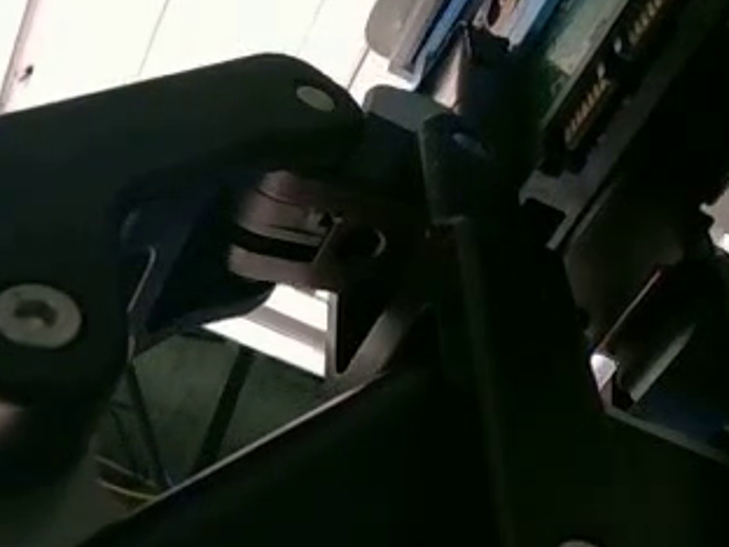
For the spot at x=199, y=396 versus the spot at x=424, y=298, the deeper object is the spot at x=199, y=396.
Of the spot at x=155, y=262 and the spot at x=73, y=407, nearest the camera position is the spot at x=73, y=407.
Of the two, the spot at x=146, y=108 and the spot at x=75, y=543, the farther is the spot at x=146, y=108.
